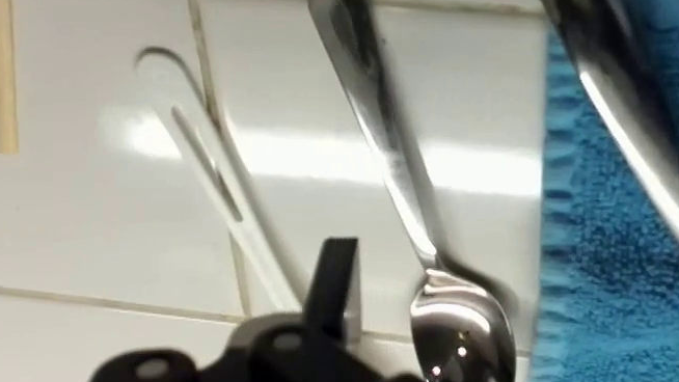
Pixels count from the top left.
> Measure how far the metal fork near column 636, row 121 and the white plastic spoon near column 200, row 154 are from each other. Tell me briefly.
Around 10.7 centimetres.
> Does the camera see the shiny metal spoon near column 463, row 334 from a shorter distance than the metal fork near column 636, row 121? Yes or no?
No.
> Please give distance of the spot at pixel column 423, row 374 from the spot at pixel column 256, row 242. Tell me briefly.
Best guess: 6.3 centimetres.
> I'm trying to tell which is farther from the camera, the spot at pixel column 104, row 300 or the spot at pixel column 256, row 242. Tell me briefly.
The spot at pixel column 104, row 300 is farther.
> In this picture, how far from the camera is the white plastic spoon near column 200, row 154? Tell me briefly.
19.8 centimetres.
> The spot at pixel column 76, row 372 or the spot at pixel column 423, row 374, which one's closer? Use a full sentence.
It looks like the spot at pixel column 423, row 374 is nearer.
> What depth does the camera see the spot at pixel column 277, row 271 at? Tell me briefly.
It's 22.1 centimetres away.
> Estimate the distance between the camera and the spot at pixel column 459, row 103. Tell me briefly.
Estimated at 17.1 centimetres.
